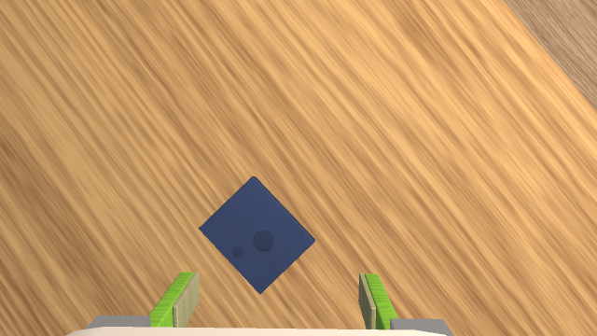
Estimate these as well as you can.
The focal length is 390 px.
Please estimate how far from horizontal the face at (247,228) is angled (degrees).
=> 0
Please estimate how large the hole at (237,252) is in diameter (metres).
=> 0.008
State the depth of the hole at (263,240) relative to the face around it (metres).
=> 0.010
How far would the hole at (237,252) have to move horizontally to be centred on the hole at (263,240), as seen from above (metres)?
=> 0.021
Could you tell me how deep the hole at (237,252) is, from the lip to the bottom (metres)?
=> 0.004
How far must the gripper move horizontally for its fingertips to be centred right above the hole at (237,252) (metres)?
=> 0.042
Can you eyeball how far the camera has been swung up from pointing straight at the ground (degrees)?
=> 3
